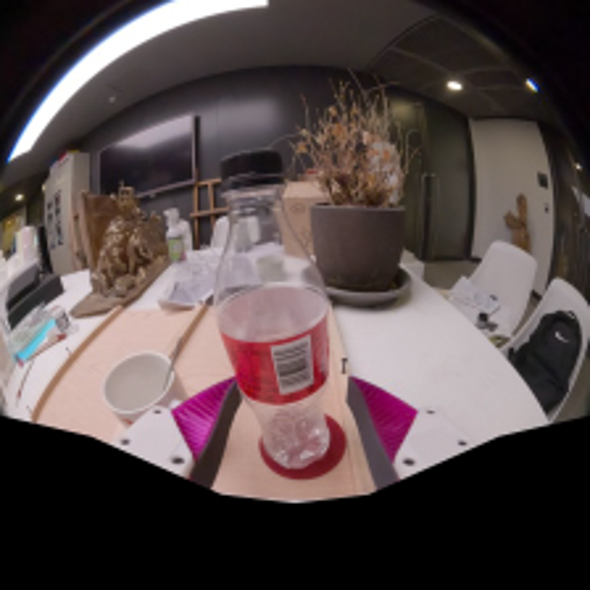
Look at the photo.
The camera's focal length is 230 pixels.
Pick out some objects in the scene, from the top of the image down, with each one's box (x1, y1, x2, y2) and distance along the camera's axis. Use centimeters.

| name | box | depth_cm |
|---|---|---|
| black television | [100, 116, 198, 198] | 187.4 |
| cardboard box | [284, 182, 329, 255] | 74.5 |
| bronze statue | [92, 187, 166, 298] | 60.2 |
| gray plant pot | [311, 205, 406, 292] | 43.2 |
| white chair | [211, 216, 229, 250] | 166.7 |
| gray plant saucer | [327, 269, 411, 308] | 51.9 |
| white cup | [103, 353, 187, 424] | 20.6 |
| red round coaster | [258, 416, 348, 479] | 19.6 |

